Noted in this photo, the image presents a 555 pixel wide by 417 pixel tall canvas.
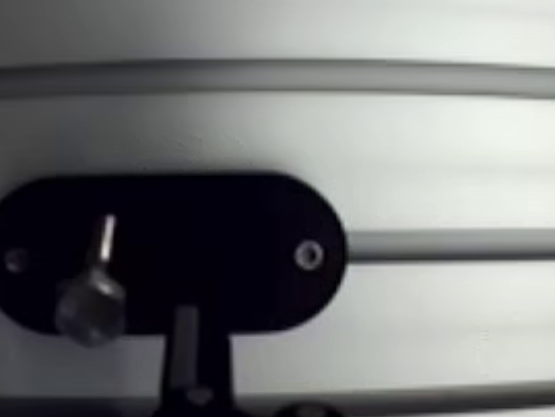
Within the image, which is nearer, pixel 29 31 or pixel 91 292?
pixel 91 292

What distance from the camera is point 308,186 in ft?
0.719

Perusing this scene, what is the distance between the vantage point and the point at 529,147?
0.233m

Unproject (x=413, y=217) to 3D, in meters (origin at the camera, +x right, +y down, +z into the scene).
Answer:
(0.040, 0.003, 0.233)

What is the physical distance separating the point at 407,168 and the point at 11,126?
0.380 ft

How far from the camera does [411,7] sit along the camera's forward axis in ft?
0.735

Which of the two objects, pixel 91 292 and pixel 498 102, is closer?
pixel 91 292

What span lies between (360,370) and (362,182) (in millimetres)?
57

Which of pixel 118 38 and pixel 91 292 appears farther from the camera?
pixel 118 38

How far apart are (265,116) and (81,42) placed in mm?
56

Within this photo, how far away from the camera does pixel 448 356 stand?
241 millimetres

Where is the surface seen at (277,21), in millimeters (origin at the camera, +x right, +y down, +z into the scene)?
(0, -53, 221)

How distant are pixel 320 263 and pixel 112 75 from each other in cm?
8.0

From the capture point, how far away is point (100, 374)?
232 millimetres

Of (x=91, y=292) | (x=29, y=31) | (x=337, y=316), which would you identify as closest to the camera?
(x=91, y=292)

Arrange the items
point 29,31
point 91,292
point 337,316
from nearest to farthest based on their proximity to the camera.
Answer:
1. point 91,292
2. point 29,31
3. point 337,316

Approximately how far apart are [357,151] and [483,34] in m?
0.053

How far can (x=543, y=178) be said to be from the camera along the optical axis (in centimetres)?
23.5

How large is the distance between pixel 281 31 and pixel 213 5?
0.068 ft

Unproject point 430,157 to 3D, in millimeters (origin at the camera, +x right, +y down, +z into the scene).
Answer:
(45, -15, 231)

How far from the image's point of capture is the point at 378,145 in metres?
0.229

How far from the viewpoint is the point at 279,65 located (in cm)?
22.9

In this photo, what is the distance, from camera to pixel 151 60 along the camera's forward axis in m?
0.223
